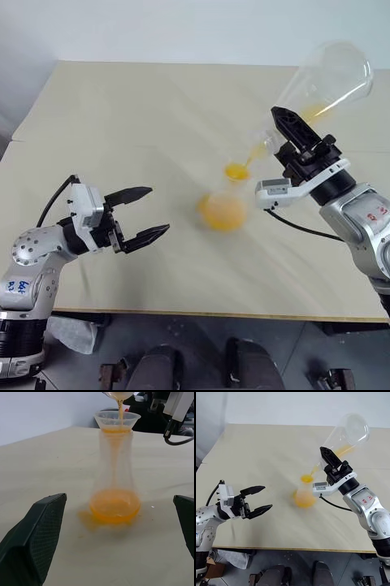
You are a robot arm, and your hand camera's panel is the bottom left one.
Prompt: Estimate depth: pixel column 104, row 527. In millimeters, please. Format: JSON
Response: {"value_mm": 223}

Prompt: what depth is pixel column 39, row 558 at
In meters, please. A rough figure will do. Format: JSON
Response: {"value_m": 0.07}

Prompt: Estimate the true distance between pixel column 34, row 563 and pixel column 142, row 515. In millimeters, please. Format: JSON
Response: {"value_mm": 199}

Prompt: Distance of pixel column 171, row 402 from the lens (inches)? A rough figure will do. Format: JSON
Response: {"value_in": 8}

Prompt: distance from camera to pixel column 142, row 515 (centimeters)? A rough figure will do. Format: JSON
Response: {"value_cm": 24}

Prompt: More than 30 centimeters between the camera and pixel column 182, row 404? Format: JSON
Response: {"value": false}

